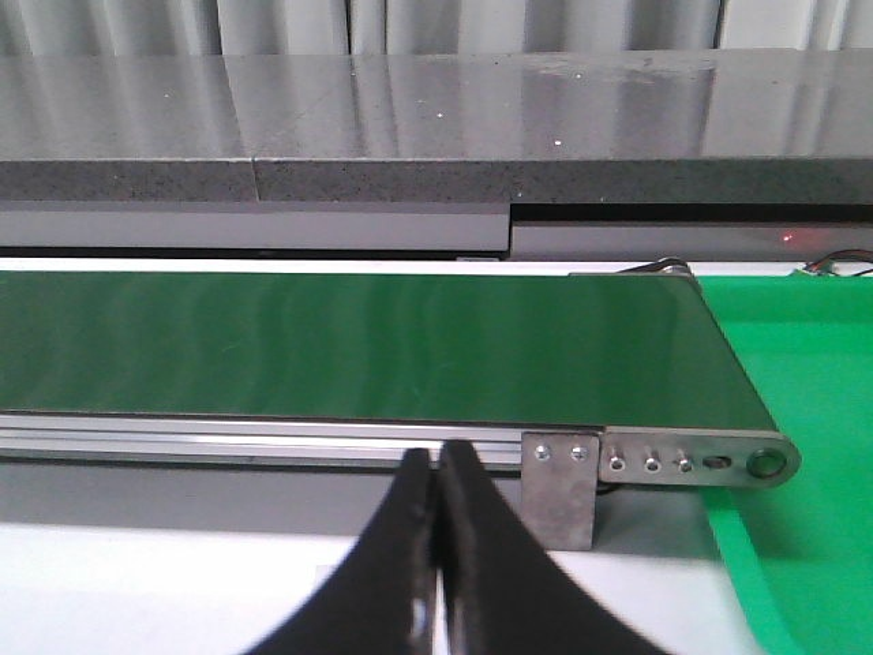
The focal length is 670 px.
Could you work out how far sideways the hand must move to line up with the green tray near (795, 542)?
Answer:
Right 16.4 centimetres.
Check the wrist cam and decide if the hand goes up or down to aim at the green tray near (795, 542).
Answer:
Down.
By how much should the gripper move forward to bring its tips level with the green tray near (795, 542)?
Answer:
About 15.2 centimetres.
